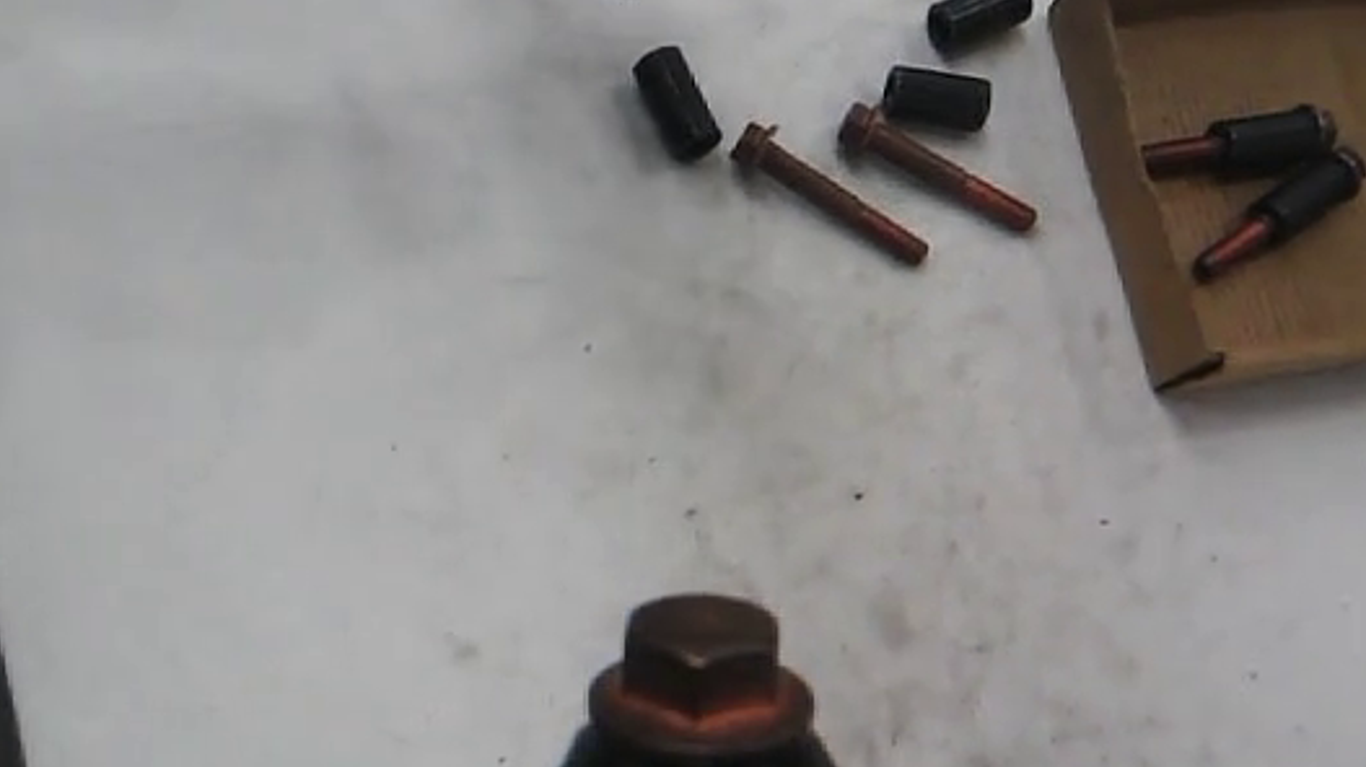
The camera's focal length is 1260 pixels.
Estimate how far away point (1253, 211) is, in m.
0.45
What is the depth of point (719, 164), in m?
0.43
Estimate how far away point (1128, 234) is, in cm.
43.1
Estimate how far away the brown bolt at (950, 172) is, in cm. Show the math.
Physical size ≈ 7.3 cm
Edge pixels: (842, 122), (1035, 212)
Apparent size = sqrt((1035 - 842)^2 + (212 - 122)^2) = 213 px
Depth = focal length * physical size / apparent size = 1260 * 7.3 / 213 = 43.2 cm
